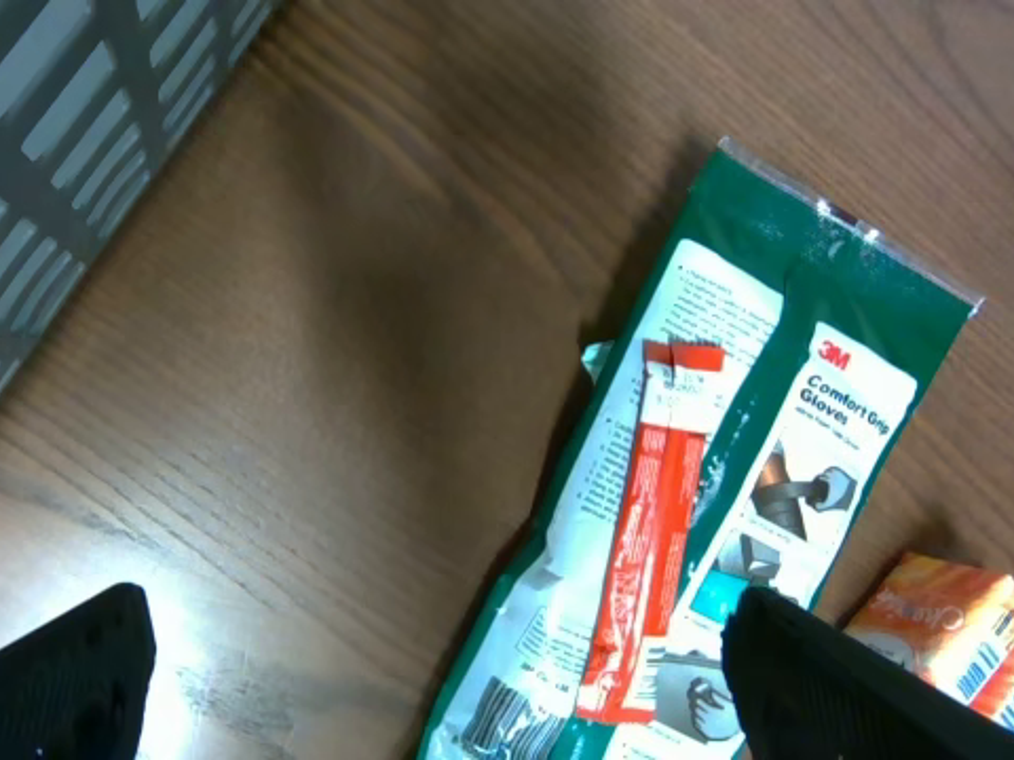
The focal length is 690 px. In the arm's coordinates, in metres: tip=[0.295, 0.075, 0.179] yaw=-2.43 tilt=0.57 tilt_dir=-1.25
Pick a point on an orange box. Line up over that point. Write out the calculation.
Orange box: pixel (968, 630)
Going straight down, the gripper lands at: (319, 493)
Gap right in the picture ≈ 0.263 m
Gap up in the picture ≈ -0.054 m
Picture right, in the arm's axes = (cos(yaw), sin(yaw)) = (cos(-2.43), sin(-2.43)) = (-0.757, -0.653)
Picture up, in the arm's axes = (-sin(yaw), cos(yaw)) = (0.653, -0.757)
Move = gap right * picture right + gap up * picture up = 0.263 * (-0.757, -0.653) + (-0.054) * (0.653, -0.757) = (-0.234, -0.131) m
New position = tip + move = (0.295, 0.075) + (-0.234, -0.131) = (0.061, -0.056) m
Length of the move = sqrt((-0.234)^2 + (-0.131)^2) = 0.268 m
Already lined up (within 0.02 m)? 0.268 >= 0.02, so no
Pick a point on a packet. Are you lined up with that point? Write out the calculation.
Packet: pixel (715, 452)
Going straight down, the gripper lands at: (319, 493)
Gap right in the picture ≈ 0.151 m
Gap up in the picture ≈ 0.019 m
Picture right, in the arm's axes = (cos(yaw), sin(yaw)) = (cos(-2.43), sin(-2.43)) = (-0.757, -0.653)
Picture up, in the arm's axes = (-sin(yaw), cos(yaw)) = (0.653, -0.757)
Move = gap right * picture right + gap up * picture up = 0.151 * (-0.757, -0.653) + 0.019 * (0.653, -0.757) = (-0.102, -0.113) m
New position = tip + move = (0.295, 0.075) + (-0.102, -0.113) = (0.193, -0.038) m
Length of the move = sqrt((-0.102)^2 + (-0.113)^2) = 0.152 m
Lined up (within 0.02 m)? 0.152 >= 0.02, so no
